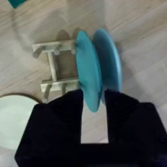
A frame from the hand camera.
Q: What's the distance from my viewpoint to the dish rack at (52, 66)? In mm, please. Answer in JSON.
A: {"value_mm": 288}
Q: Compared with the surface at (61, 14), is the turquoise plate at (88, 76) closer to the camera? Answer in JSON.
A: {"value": true}
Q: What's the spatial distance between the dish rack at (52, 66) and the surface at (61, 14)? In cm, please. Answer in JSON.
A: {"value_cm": 8.5}
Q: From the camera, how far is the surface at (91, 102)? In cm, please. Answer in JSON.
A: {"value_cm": 23.9}
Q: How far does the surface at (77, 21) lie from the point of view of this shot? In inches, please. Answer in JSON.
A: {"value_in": 10.9}
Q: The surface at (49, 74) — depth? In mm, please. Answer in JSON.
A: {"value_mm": 303}
